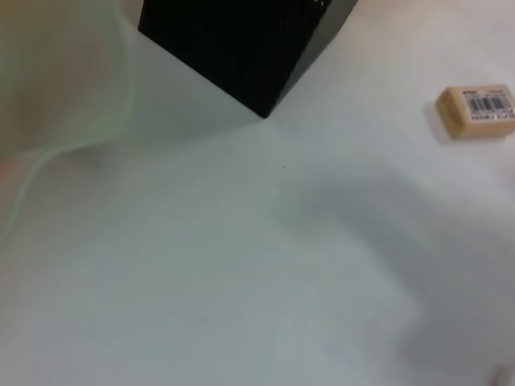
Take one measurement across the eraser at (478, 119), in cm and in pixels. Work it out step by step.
True size ≈ 2.4 cm
Endpoints: (477, 86), (479, 139)
Apparent size = √((479 − 477)² + (139 − 86)²) = 53 px
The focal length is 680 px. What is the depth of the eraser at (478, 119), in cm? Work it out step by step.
Depth = focal length × true size ÷ apparent size = 680 × 2.4 ÷ 53 = 30.8 cm
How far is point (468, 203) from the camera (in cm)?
29.3
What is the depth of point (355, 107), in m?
0.305
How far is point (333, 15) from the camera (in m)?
0.260
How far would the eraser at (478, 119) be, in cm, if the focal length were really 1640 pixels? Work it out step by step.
Depth = focal length × true size ÷ apparent size = 1640 × 2.4 ÷ 53 = 74.3 cm
